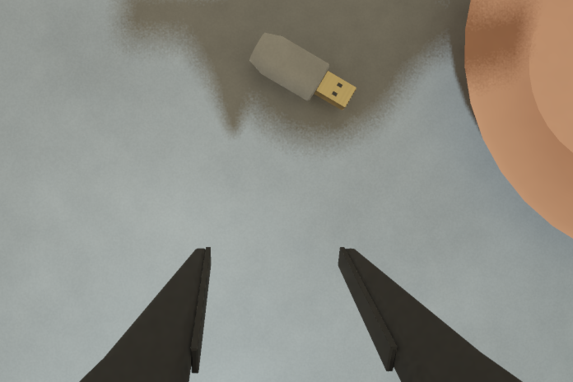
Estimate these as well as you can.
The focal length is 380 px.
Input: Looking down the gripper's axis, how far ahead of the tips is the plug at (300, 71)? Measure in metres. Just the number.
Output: 0.052
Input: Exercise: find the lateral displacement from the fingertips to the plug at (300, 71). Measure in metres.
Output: right by 0.012
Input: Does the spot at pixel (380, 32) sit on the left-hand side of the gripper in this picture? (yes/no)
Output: No
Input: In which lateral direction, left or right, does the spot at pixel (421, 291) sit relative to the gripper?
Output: right
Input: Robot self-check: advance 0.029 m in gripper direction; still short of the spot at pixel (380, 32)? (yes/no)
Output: Yes
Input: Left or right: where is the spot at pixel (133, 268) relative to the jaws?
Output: left
